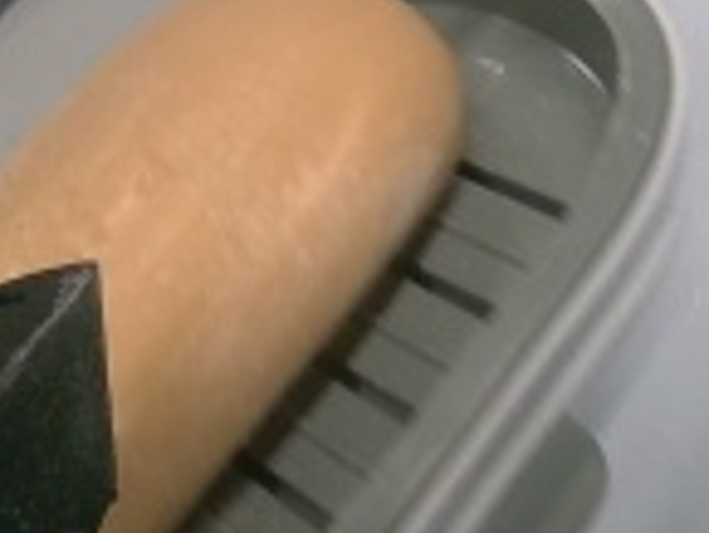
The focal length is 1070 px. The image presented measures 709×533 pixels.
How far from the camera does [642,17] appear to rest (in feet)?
0.55

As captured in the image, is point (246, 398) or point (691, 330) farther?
point (691, 330)

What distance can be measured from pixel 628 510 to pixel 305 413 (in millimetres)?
61

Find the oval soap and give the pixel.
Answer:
[193, 222]

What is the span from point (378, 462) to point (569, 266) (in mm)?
38

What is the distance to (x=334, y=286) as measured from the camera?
0.470 ft

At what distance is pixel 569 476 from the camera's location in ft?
0.56

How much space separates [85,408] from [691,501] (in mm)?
112

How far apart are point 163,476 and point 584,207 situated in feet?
0.23

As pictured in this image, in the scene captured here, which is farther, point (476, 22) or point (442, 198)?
point (476, 22)

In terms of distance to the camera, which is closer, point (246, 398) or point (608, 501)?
point (246, 398)

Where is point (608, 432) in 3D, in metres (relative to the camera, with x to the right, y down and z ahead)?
(0.042, 0.028, 0.174)

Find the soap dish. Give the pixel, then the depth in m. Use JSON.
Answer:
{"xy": [559, 271], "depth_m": 0.145}

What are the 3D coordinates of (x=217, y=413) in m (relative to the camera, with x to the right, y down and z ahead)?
(-0.017, 0.019, 0.134)

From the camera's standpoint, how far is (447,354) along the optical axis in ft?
0.47

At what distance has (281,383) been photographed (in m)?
0.14

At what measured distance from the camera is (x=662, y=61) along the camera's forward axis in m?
0.17

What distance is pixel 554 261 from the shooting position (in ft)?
0.48

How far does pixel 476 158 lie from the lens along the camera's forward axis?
16.3 cm
